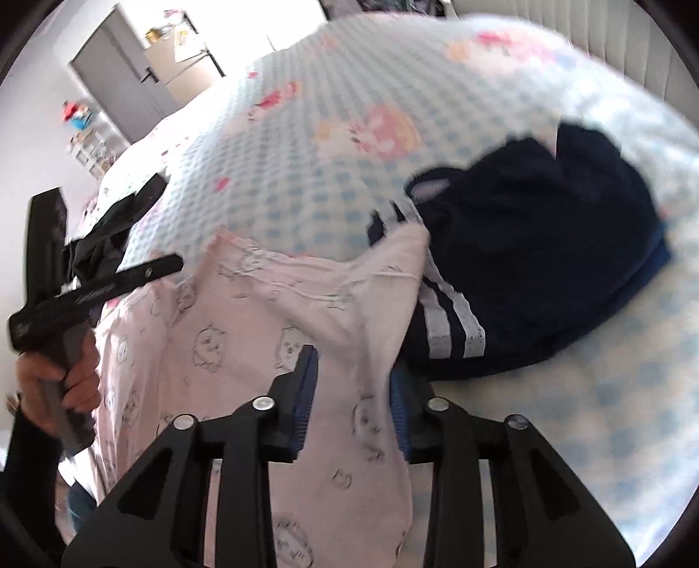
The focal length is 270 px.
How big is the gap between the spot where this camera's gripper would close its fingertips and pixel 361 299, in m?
0.03

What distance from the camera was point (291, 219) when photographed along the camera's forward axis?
0.27 m

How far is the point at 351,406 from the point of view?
5.96 inches

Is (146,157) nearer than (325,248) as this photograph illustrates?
No

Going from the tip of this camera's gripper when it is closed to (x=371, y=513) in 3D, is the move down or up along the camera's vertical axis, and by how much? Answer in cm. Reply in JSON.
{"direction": "down", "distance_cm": 9.2}

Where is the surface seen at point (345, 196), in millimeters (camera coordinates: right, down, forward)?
(-3, -89, 263)

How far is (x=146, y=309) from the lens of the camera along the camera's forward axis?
0.930 feet

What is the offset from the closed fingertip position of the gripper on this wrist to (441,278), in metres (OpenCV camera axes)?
(0.050, -0.040, 0.013)

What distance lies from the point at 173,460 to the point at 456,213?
0.18 metres

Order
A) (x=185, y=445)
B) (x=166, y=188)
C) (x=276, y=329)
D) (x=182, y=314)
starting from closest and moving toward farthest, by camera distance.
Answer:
1. (x=185, y=445)
2. (x=276, y=329)
3. (x=182, y=314)
4. (x=166, y=188)

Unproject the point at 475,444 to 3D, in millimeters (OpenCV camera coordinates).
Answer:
(34, 43, 57)

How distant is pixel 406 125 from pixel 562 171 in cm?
22.2

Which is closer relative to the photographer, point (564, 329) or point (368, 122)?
point (564, 329)

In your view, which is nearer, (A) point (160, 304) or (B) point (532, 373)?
(B) point (532, 373)

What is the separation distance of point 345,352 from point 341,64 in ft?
2.18

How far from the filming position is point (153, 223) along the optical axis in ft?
1.39

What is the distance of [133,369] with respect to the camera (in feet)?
0.80

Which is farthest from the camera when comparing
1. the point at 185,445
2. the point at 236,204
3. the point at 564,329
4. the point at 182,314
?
the point at 236,204

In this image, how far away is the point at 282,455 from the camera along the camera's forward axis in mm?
64

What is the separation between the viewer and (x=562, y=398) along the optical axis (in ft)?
0.34

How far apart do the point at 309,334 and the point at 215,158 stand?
464 mm

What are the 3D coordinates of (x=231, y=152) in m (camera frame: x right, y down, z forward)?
(-0.224, -0.254, 0.437)

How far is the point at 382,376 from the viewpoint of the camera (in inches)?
4.43

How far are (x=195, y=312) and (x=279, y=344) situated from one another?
12.2 centimetres

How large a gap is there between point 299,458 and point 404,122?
1.231 ft

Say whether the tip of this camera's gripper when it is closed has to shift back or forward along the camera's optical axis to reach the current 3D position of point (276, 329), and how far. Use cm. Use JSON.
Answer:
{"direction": "forward", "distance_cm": 8.1}

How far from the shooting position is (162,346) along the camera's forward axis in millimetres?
245
